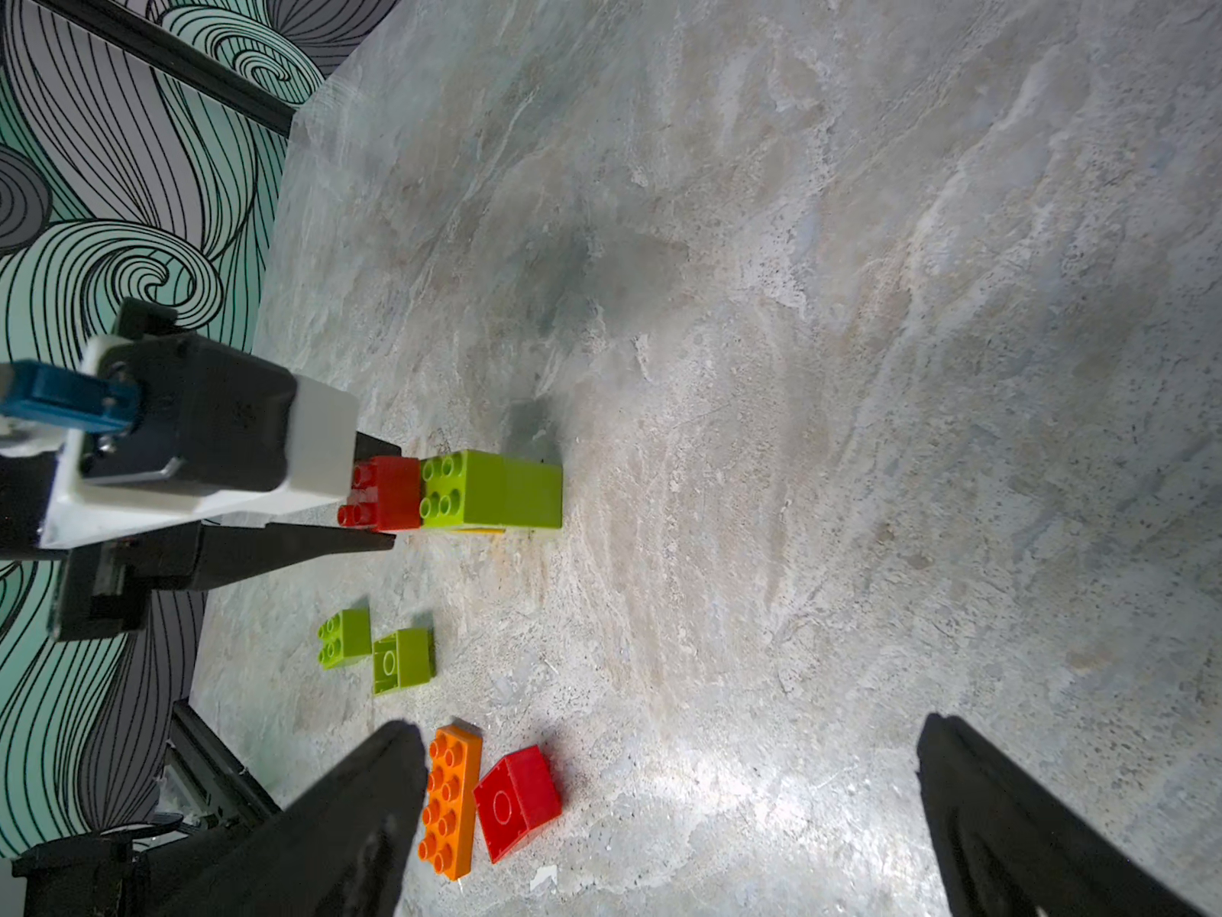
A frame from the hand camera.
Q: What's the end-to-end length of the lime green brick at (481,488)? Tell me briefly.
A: Roughly 0.064 meters.
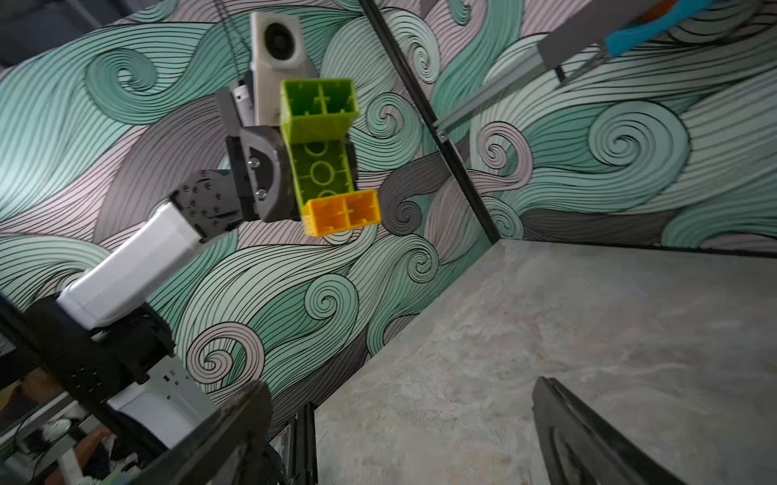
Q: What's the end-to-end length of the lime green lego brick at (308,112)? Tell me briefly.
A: Roughly 0.033 meters.
